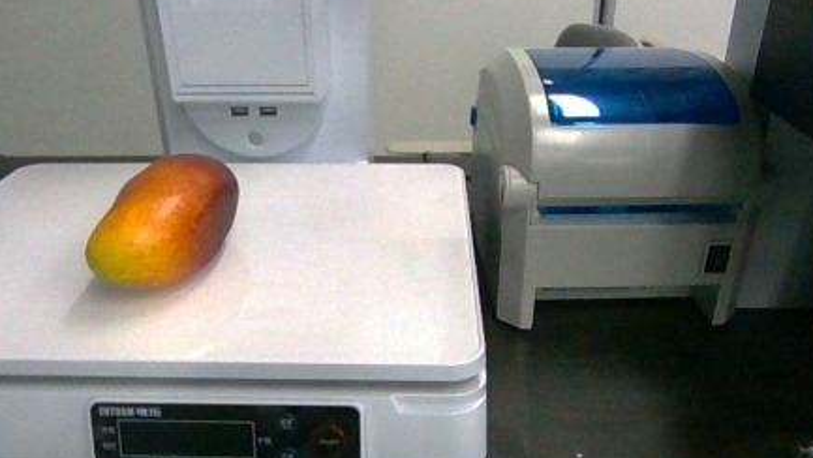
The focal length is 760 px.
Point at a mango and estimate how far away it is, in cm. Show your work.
Pixel: (162, 222)
Edge pixels: (118, 192), (215, 256)
Apparent size = √((215 − 118)² + (256 − 192)²) = 116 px
True size ≈ 6.1 cm
Distance = focal length × true size ÷ apparent size = 760 × 6.1 ÷ 116 = 40.0 cm
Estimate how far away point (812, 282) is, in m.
0.539
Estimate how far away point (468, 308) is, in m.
0.411
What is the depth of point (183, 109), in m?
0.656
